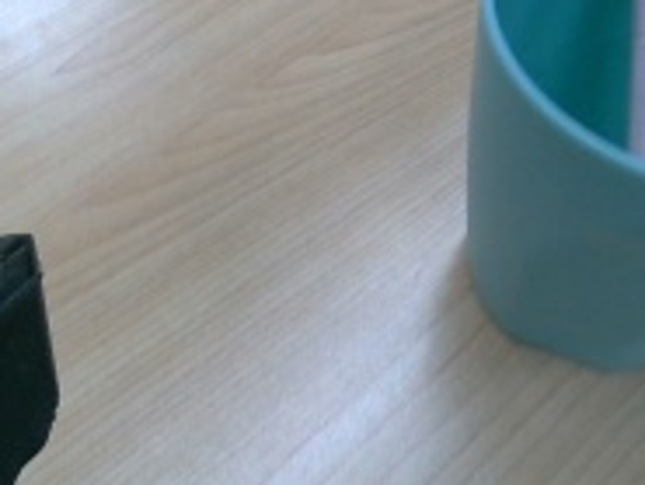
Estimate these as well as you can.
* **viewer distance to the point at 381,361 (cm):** 21.3
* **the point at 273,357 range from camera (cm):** 21.5
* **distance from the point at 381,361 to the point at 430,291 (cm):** 2.6
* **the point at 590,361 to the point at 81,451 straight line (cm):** 14.0
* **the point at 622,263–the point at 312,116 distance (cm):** 13.6
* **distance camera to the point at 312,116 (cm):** 25.8
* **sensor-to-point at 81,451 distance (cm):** 20.5
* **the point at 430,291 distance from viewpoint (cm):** 22.3
